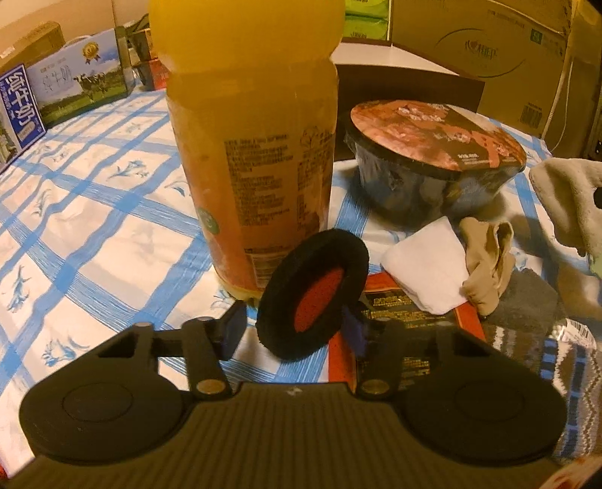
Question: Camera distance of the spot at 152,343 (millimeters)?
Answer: 80

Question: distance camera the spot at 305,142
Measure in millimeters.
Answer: 117

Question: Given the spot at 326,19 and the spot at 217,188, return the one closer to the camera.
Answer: spot at 326,19

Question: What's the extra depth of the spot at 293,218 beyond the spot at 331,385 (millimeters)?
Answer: 80

